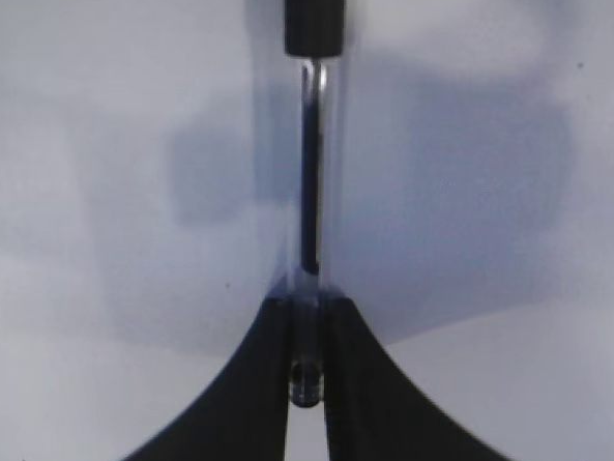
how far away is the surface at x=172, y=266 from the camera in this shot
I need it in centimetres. 11.1 centimetres
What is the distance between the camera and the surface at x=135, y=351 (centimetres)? 12.4 centimetres
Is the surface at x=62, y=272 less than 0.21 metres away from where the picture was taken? Yes
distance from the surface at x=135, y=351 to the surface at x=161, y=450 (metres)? 0.062 metres
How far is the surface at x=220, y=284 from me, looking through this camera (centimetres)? 11.4 centimetres
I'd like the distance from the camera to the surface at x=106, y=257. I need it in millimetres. 110 millimetres
